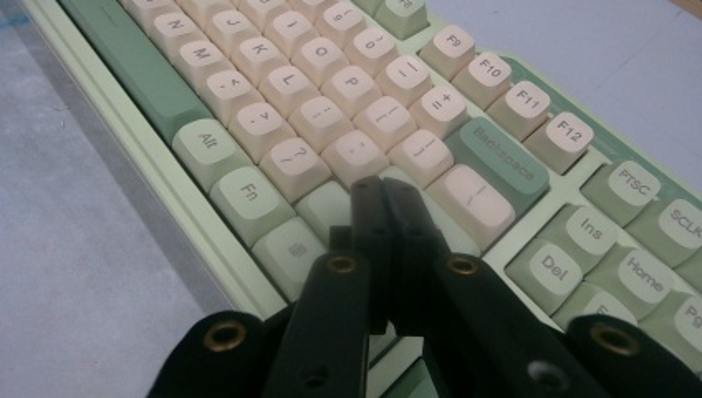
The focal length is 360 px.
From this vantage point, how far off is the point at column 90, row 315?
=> 11.1 centimetres or so.
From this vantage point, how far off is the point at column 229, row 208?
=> 10.7 centimetres or so.
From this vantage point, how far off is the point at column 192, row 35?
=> 13.7 centimetres or so.
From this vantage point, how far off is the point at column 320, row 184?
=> 11.5 centimetres or so.
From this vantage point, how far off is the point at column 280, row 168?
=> 11.3 centimetres or so.
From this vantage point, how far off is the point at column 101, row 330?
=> 10.9 centimetres or so.
